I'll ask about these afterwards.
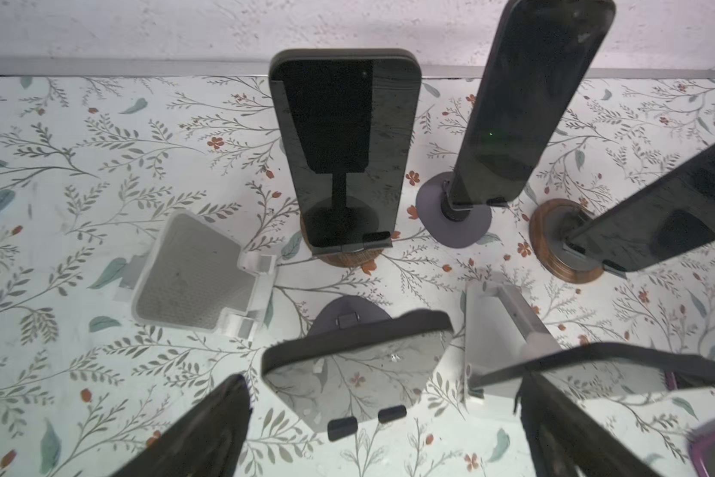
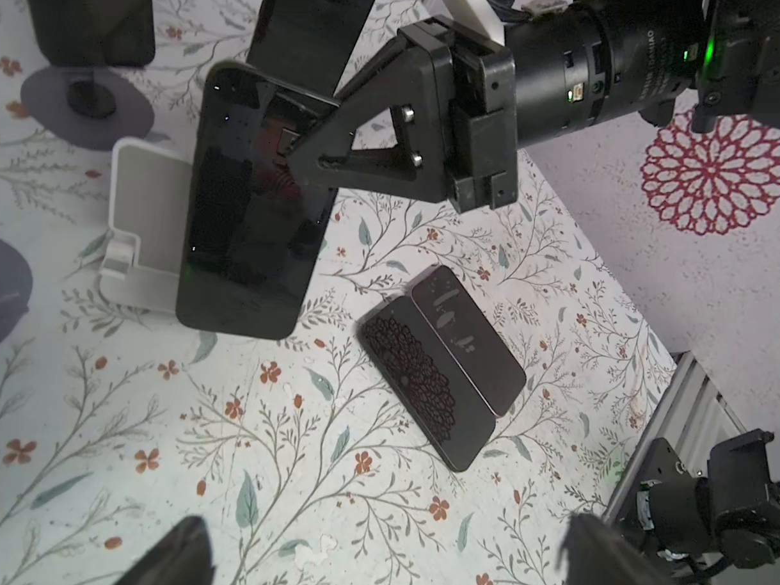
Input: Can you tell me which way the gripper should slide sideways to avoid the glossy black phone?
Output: right
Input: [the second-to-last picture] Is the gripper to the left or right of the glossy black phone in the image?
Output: left
